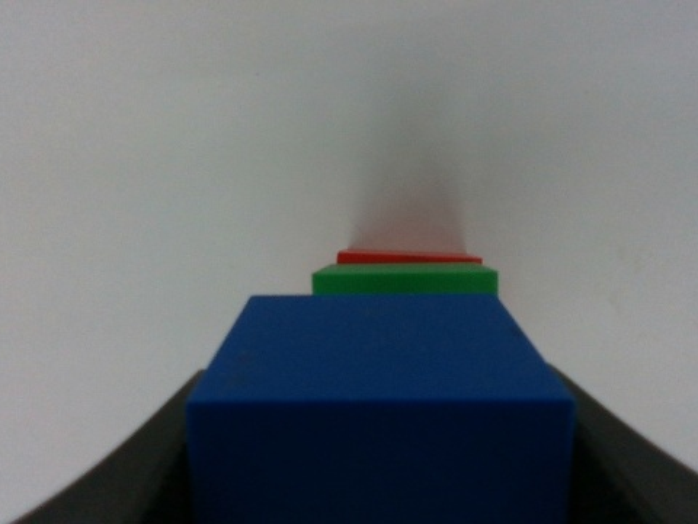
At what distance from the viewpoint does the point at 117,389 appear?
27.6cm

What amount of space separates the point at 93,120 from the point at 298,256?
0.101 meters

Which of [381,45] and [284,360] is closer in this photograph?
[284,360]

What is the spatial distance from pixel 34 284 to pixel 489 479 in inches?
9.30

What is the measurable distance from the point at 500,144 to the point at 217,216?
11.9cm

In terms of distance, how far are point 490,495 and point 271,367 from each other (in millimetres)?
38

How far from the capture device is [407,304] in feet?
0.459

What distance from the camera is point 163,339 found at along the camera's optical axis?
0.898 ft

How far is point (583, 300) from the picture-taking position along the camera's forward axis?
0.872ft

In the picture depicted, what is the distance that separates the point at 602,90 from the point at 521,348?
18.4 centimetres

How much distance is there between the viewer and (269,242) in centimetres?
27.0

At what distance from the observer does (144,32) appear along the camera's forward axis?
0.271 metres

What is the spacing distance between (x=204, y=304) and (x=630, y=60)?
198 millimetres

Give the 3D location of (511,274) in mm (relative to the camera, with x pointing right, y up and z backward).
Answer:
(66, -5, -266)

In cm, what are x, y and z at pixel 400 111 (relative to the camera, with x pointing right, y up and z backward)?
(2.1, 6.1, -26.6)

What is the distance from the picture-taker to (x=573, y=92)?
0.864ft

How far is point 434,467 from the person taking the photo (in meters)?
0.095

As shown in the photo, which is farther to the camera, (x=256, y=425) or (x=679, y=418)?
(x=679, y=418)

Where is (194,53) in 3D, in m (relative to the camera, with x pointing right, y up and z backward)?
(-0.063, 0.085, -0.270)

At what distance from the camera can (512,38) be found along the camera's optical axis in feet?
0.868

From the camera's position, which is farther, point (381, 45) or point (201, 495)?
point (381, 45)
